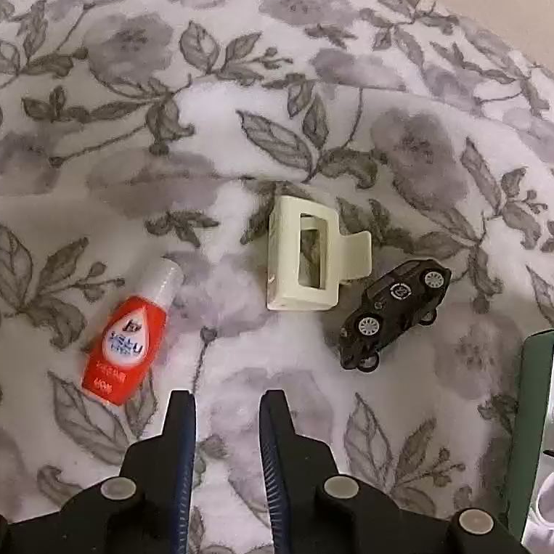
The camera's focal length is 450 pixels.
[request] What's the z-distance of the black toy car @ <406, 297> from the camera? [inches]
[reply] 7.8in.
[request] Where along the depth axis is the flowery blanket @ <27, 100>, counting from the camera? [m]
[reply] 0.248m.
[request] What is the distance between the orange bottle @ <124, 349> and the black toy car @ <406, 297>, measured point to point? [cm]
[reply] 13.3cm.
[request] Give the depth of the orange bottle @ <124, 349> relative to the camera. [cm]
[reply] 19.5cm.
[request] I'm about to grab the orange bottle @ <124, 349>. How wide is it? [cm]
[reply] 2.5cm.
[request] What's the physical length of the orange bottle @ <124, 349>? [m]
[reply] 0.074m.
